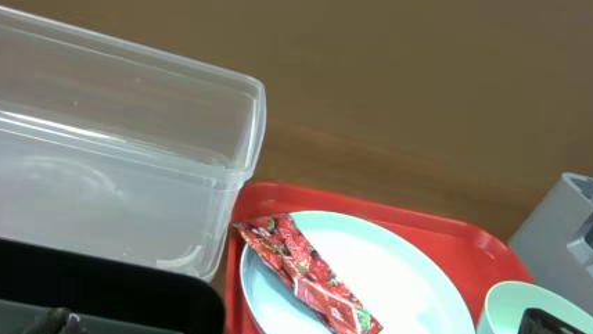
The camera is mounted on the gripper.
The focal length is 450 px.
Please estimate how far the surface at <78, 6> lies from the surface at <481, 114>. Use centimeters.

roughly 53.9 centimeters

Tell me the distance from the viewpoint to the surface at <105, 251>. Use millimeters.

roughly 315 millimeters

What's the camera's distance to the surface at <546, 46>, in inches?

roughly 23.0 inches

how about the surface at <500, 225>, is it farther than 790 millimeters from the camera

no

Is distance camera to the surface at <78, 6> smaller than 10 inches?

no

